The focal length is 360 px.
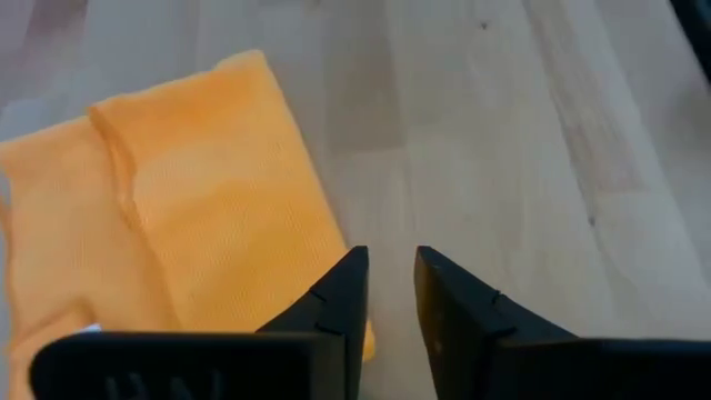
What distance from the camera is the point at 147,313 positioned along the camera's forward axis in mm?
196

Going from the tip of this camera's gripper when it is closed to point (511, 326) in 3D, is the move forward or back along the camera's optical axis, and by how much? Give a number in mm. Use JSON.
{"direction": "back", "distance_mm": 49}

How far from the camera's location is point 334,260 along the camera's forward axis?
0.199 meters

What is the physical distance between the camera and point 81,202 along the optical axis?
0.229 metres

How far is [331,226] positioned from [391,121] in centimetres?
7.8

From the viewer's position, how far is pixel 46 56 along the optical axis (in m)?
0.279

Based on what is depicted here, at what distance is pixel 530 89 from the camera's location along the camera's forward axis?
0.226 meters

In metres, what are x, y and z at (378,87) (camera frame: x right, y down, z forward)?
(0.013, -0.077, 0.238)

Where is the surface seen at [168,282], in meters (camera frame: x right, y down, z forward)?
(-0.108, 0.045, 0.202)

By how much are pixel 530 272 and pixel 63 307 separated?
0.261m

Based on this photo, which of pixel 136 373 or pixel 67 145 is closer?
pixel 136 373

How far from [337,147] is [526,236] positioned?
121 millimetres

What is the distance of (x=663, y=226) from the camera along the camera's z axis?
189mm

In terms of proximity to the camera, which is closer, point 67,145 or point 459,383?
point 459,383

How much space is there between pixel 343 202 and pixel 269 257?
0.173 ft

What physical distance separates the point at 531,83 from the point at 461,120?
0.052 meters

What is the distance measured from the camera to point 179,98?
0.814 feet

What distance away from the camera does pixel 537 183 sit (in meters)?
0.205

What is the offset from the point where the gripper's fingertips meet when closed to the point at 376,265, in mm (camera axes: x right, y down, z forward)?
(-1, 15, 89)

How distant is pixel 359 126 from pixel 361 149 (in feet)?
0.056

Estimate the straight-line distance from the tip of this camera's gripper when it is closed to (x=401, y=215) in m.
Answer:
0.099

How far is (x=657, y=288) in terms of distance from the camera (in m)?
0.179

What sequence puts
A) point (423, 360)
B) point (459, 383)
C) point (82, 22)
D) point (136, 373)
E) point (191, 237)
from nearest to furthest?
point (136, 373), point (459, 383), point (423, 360), point (191, 237), point (82, 22)

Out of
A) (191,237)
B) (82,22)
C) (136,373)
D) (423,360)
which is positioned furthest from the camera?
(82,22)

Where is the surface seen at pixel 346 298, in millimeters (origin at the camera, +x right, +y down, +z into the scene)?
(-2, 18, 70)

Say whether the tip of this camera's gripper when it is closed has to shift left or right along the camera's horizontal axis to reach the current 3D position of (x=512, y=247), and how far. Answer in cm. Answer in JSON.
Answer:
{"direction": "right", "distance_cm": 7.3}
